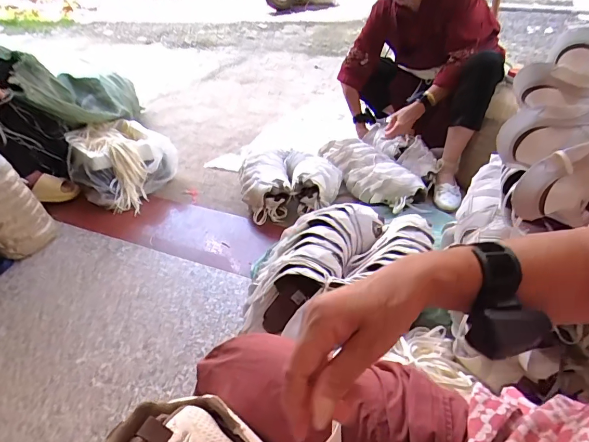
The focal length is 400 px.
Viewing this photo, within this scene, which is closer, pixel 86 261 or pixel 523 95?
pixel 523 95

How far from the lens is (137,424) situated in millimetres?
357

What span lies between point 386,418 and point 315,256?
61.2cm

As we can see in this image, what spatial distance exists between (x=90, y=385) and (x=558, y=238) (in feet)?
3.257

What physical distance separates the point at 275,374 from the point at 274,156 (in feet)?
3.858

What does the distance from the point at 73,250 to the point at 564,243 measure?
1.390m

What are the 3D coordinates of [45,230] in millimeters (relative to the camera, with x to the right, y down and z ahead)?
(-794, 29, 1366)

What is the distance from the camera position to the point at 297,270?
3.001 ft

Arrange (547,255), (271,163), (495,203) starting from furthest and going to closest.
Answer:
(271,163) > (495,203) > (547,255)

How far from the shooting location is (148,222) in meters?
1.459

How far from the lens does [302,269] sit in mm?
925

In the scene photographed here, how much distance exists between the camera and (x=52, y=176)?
1567 millimetres

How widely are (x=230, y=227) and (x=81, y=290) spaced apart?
452 mm

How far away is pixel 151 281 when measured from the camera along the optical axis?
119.0cm

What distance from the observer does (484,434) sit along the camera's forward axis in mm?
334

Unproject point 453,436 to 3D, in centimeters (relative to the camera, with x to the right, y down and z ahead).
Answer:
(14.1, 19.1, 34.5)

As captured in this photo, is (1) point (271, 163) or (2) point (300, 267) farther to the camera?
(1) point (271, 163)

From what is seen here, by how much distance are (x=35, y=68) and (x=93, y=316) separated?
0.899 meters

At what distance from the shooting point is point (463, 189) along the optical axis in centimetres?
140.4

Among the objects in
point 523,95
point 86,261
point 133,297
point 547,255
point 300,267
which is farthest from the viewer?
point 86,261

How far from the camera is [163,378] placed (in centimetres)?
94.4

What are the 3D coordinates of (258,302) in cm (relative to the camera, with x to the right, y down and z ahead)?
(-8.0, 18.4, 91.3)

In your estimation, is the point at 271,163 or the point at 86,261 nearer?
the point at 86,261
